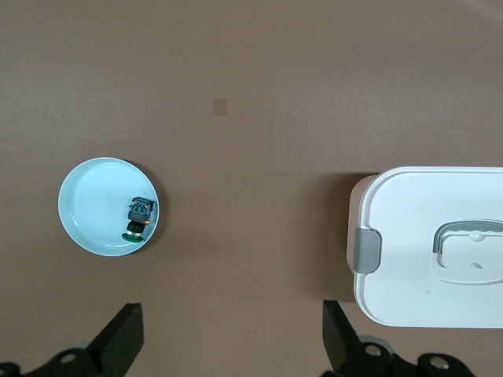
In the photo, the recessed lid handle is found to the right of the gripper.
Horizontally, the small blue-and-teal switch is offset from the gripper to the left.
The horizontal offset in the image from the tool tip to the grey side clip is 16.7cm right.
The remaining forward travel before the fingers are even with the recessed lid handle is 26.4cm.
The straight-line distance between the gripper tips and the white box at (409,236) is 34.8cm.
